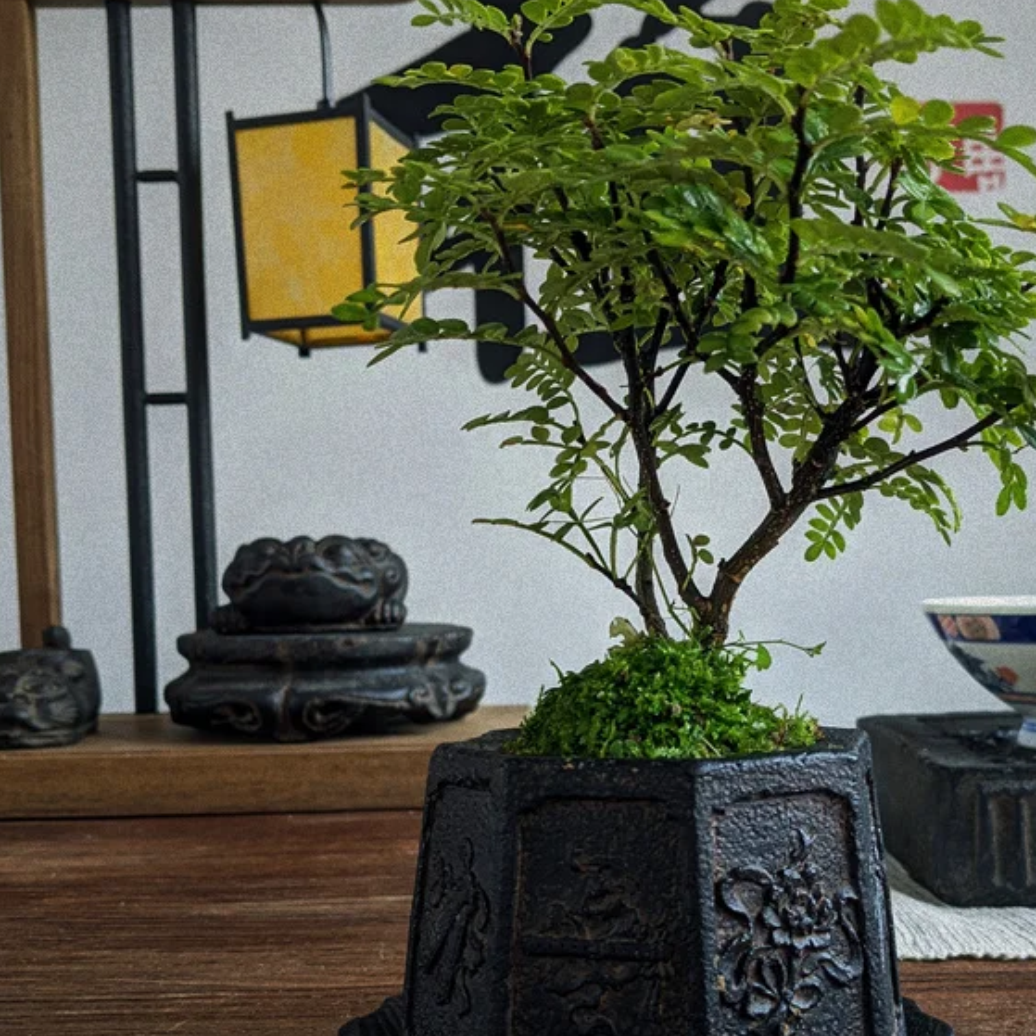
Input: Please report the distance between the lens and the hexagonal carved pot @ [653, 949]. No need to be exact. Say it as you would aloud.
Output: Twenty-one inches.
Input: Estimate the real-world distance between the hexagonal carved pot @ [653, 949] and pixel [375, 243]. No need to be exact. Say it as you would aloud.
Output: Thirty inches.
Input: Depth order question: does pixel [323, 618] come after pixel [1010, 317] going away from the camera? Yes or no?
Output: Yes.
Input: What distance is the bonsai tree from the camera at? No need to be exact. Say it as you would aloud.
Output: Twenty inches.
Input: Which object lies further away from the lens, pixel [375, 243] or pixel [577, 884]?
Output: Pixel [375, 243].
